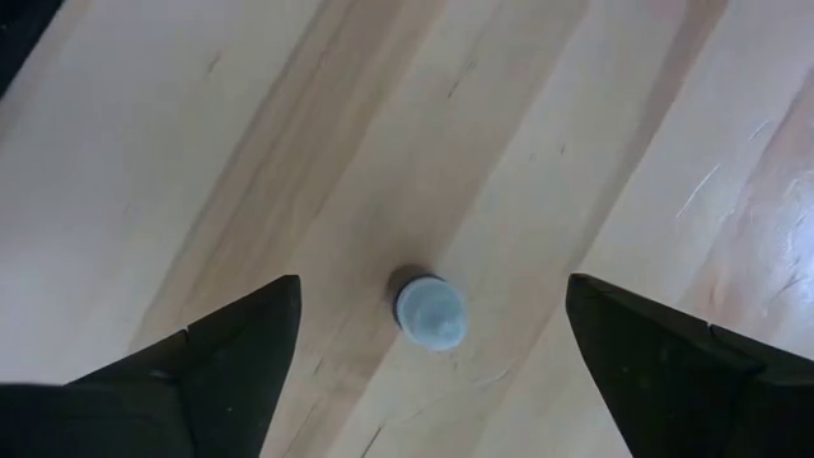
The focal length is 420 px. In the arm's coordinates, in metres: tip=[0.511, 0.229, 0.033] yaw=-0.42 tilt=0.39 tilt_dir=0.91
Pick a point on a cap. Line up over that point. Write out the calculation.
Cap: at (431, 312)
Where the gripper would land: (445, 298)
Gap right in the picture ~ -0.005 m
Gap up in the picture ~ -0.002 m
Picture right, in the arm's axes = (cos(yaw), sin(yaw)) = (cos(-0.42), sin(-0.42)) = (0.913, -0.408)
Picture up, in the arm's axes = (-sin(yaw), cos(yaw)) = (0.408, 0.913)
Move = gap right * picture right + gap up * picture up = -0.005 * (0.913, -0.408) + (-0.002) * (0.408, 0.913) = (-0.005, 0.000) m
Target = tip + move = (0.511, 0.229) + (-0.005, 0.000) = (0.506, 0.229) m
Distance to move = sqrt((-0.005)**2 + 0.000**2) = 0.005 m
Lined up before moving (within 0.02 m)? 0.005 < 0.02, so yes
